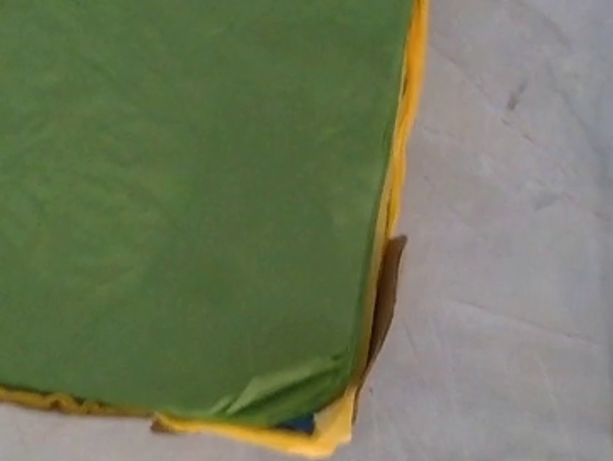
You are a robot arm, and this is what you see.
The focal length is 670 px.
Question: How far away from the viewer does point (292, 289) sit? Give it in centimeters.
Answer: 19.7 centimeters.

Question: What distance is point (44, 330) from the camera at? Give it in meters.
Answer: 0.193 meters.

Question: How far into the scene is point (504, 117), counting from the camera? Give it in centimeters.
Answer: 26.6 centimeters.

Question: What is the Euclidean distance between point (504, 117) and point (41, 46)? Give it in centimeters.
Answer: 17.0 centimeters.

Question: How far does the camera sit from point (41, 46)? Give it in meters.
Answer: 0.205 meters.

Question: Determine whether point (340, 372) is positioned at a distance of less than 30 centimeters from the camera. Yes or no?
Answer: Yes.

